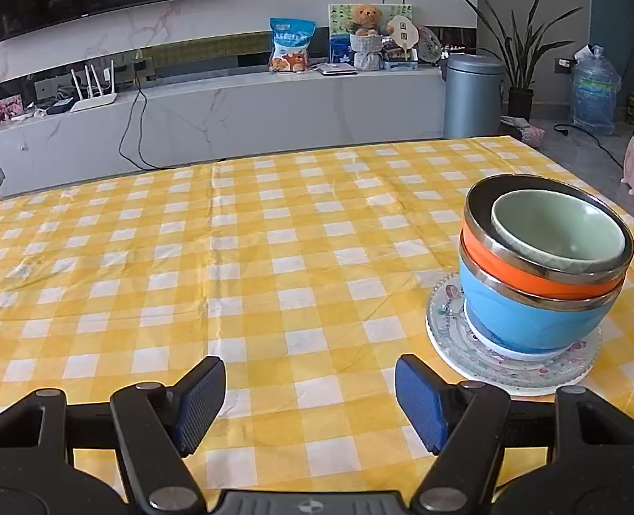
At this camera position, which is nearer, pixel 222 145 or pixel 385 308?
pixel 385 308

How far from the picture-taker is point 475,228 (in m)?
0.274

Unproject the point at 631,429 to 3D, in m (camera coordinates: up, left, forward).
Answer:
(-0.034, -0.062, 0.071)

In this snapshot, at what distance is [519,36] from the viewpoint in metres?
1.902

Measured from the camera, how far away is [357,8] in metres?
1.794

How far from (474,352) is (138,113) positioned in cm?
170.8

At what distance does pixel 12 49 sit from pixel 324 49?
1.453 metres

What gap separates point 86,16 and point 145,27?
271 mm

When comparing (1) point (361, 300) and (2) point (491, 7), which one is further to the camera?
(2) point (491, 7)

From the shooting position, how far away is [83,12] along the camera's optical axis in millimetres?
1543

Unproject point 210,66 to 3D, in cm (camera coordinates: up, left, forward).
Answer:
(84.4, 46.8, 187.0)

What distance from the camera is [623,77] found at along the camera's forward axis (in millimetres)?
2158

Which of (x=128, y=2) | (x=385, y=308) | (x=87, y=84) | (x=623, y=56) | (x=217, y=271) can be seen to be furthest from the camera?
(x=623, y=56)

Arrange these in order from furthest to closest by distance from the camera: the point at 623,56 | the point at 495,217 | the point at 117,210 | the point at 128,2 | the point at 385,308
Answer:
the point at 623,56, the point at 128,2, the point at 117,210, the point at 385,308, the point at 495,217

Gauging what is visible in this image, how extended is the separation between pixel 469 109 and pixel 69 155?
5.407 feet

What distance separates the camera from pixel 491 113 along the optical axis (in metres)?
1.702

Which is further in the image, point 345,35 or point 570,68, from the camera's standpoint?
point 570,68

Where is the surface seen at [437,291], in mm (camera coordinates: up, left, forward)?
(-29, -101, 376)

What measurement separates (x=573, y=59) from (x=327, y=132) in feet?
4.916

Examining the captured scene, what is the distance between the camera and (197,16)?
5.670ft

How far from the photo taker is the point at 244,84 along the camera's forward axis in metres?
1.711

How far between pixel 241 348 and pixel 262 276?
0.324ft

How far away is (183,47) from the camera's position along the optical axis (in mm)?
1802
